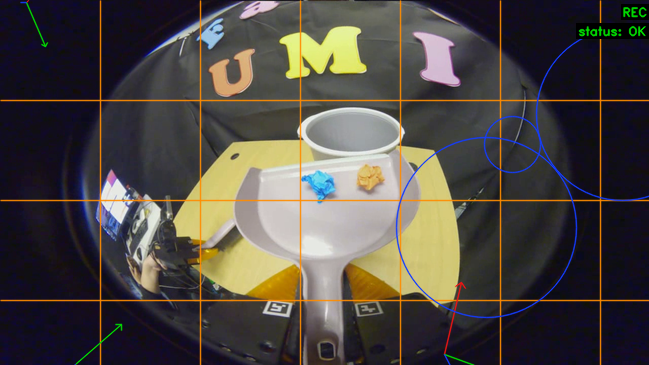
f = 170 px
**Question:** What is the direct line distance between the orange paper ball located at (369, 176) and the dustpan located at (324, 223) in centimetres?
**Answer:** 7.7 cm

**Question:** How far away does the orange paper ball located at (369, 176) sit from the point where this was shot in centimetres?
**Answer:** 17.9 cm

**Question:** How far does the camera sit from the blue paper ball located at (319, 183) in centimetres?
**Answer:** 18.3 cm

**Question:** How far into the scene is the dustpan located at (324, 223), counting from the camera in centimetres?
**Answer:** 16.3 cm

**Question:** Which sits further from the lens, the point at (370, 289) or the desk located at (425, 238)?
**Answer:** the desk located at (425, 238)

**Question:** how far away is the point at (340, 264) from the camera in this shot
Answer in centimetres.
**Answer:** 11.2 cm

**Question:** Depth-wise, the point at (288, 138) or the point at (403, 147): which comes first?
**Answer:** the point at (403, 147)

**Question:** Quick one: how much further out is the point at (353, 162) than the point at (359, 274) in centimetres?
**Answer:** 9.7 cm

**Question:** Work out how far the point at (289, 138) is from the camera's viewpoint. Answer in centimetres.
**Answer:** 81.2 cm

